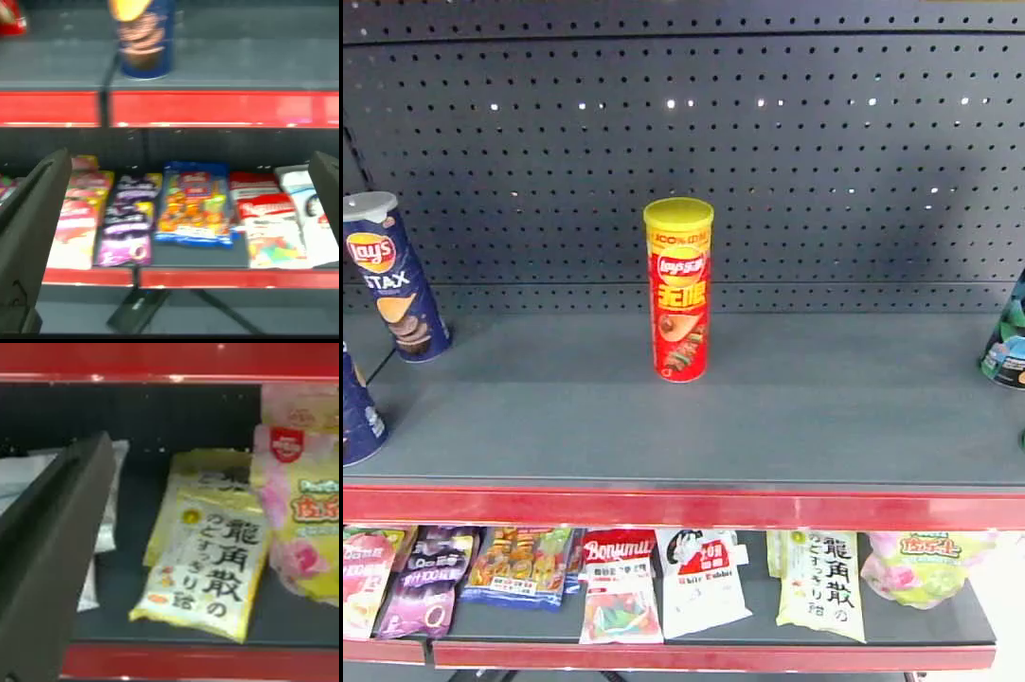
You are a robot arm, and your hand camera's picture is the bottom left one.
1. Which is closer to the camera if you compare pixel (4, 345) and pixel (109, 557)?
pixel (4, 345)
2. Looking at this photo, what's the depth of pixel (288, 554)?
about 62.6 cm
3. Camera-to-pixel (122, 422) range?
about 81.9 cm
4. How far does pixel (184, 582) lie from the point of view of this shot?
about 67.7 cm
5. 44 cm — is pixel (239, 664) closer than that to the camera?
no
